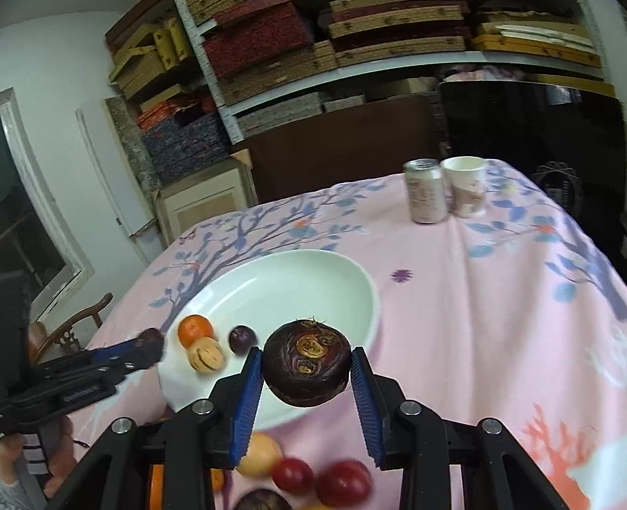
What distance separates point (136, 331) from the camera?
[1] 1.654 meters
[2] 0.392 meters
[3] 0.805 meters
[2]
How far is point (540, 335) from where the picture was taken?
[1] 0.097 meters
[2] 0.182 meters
[2]
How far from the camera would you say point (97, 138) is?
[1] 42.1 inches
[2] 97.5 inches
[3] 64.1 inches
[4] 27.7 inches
[1]
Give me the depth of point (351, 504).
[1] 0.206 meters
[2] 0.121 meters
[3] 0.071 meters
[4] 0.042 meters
[2]
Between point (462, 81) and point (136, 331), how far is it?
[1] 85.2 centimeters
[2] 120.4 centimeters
[2]
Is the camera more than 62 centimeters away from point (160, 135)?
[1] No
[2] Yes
[2]
